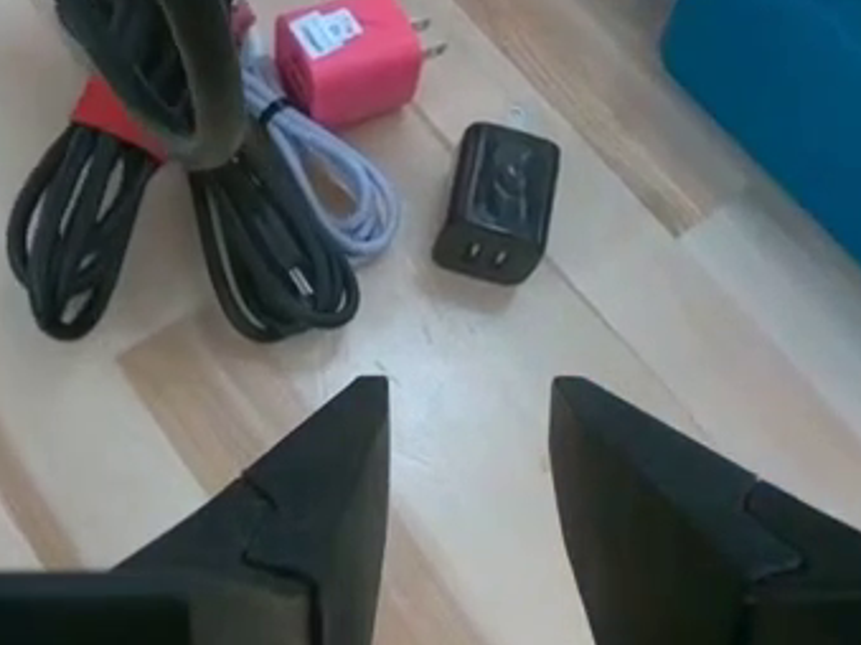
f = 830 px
Input: In the camera's view, should the gripper head right or left to get from the black plug to the pink charger?
Output: left
Input: With pixel rows counted downward from the top edge, which has the smaller row number, the black plug or the pink charger?
Output: the pink charger
Input: After trading the spots of the black plug and the pink charger, which way would the black plug have moved in the picture, left or right?
Output: left
Input: If you slide a sheet of paper up over the printed photo from its bottom edge, which of the pink charger or the black plug gets hidden first?
Output: the black plug
